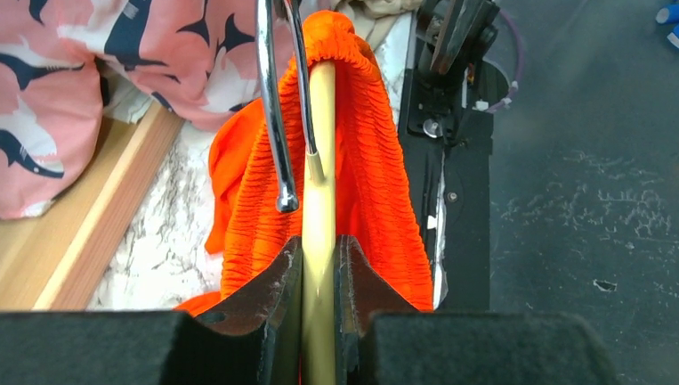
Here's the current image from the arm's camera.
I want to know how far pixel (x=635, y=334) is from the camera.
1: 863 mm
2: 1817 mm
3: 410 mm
3: 410 mm
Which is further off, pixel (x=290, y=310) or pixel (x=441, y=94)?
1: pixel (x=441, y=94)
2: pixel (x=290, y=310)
1: pixel (x=441, y=94)
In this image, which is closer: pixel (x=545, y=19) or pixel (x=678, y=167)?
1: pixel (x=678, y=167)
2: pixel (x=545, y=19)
1: pixel (x=678, y=167)
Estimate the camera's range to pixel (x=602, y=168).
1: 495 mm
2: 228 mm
1: 495 mm
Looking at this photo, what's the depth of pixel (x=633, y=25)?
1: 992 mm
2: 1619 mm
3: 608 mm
3: 608 mm
